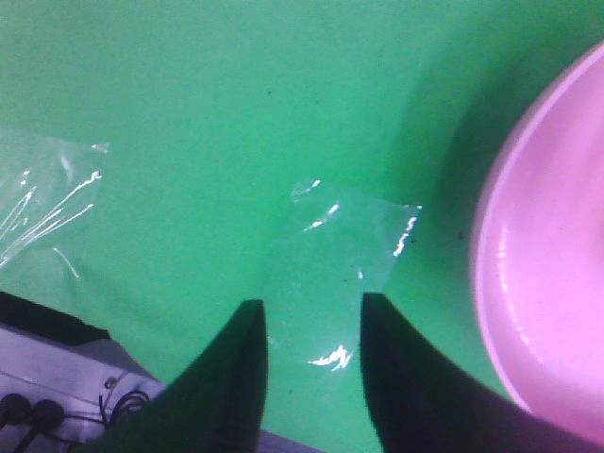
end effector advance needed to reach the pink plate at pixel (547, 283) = 10.0 cm.
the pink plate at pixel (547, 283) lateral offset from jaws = Right: 11.3 cm.
